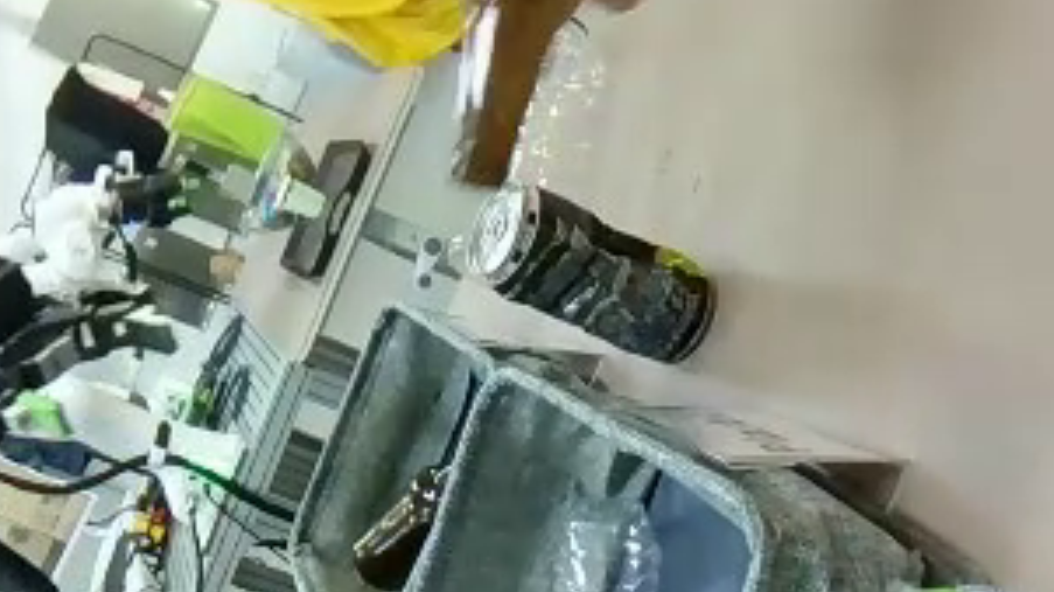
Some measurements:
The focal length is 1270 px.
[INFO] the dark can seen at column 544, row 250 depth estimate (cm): 64
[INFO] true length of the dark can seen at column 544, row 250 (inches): 5
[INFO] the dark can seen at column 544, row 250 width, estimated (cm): 5
